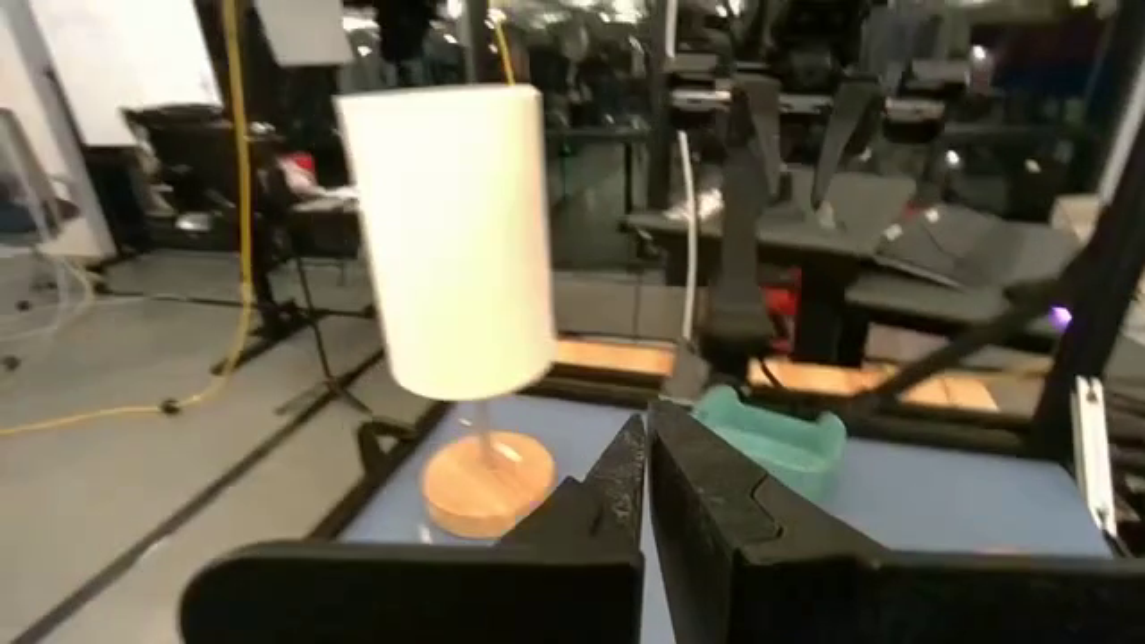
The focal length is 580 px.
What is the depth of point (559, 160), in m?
3.728
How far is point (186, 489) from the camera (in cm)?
208.6
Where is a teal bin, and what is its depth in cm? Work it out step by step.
Position in the image: (789, 444)
Endpoints: (715, 386), (837, 467)
Size in the image = √((837 − 715)² + (467 − 386)²) = 146 px
True size ≈ 16.9 cm
Depth = focal length × true size ÷ size in the image = 580 × 16.9 ÷ 146 = 67.1 cm
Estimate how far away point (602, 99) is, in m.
3.620
